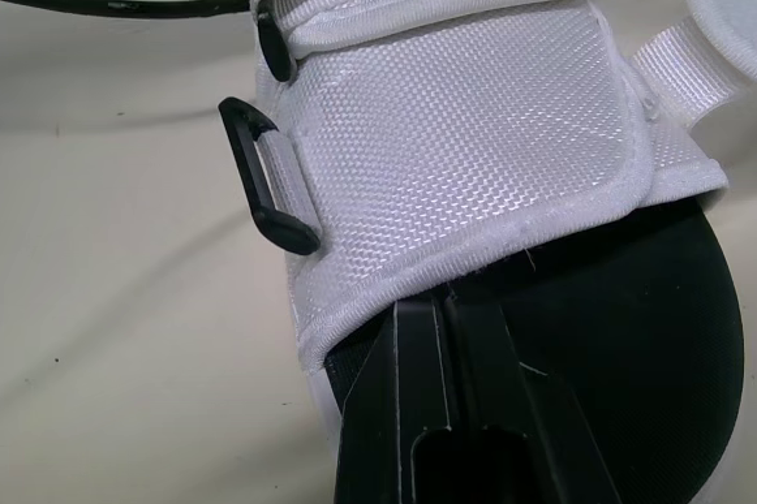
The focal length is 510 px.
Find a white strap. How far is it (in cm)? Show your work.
Pixel: (679, 64)
Opposite edges: (654, 38), (717, 106)
Size in pixels = √((717 − 654)² + (106 − 38)²) = 93 px
Physical size ≈ 2.1 cm
Distance from the camera = focal length × physical size / size in pixels = 510 × 2.1 / 93 = 11.5 cm
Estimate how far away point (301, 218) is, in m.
0.09
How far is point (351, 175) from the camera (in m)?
0.10
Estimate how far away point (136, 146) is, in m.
0.16
